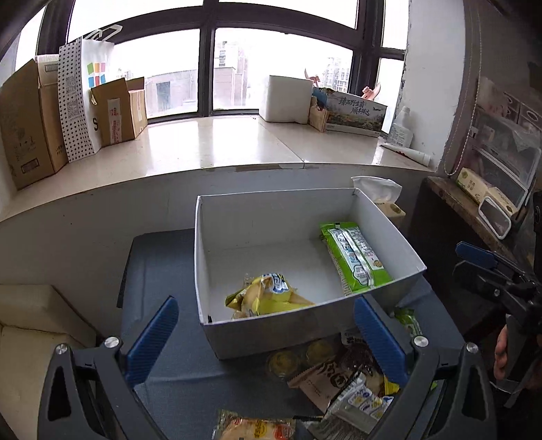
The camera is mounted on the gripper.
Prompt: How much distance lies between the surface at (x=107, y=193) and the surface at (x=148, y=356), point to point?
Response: I'd say 381 mm.

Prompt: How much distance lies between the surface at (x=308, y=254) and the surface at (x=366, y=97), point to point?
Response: I'd say 760 mm.

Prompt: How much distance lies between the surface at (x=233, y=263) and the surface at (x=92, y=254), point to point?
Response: I'd say 364 mm.

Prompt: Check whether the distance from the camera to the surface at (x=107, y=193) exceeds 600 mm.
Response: no

